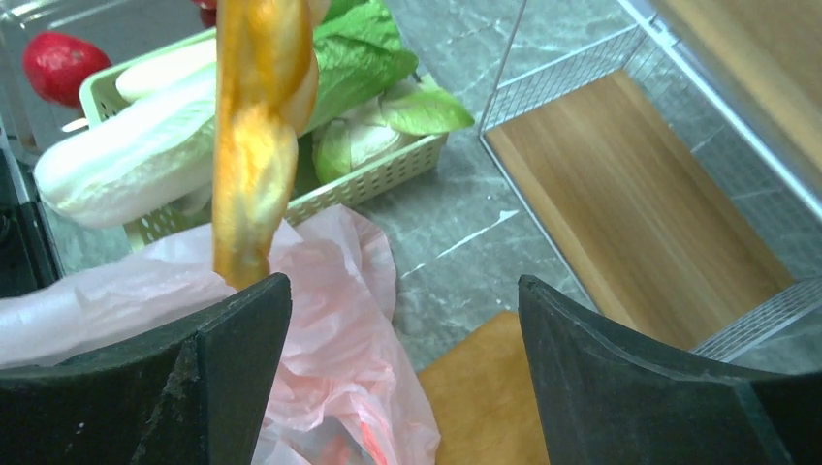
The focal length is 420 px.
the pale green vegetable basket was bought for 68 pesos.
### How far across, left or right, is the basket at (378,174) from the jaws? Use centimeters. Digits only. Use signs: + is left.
+3.3

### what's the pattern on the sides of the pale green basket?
its sides are covered in rows of small holes.

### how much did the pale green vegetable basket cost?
68 pesos

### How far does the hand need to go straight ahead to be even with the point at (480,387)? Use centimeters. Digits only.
4.7

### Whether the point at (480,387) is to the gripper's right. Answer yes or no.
Yes.

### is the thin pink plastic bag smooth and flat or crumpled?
it's crumpled and wrinkled.

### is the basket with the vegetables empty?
no, it has leafy greens and other vegetables in it.

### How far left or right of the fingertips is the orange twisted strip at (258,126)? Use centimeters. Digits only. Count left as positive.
+4.0

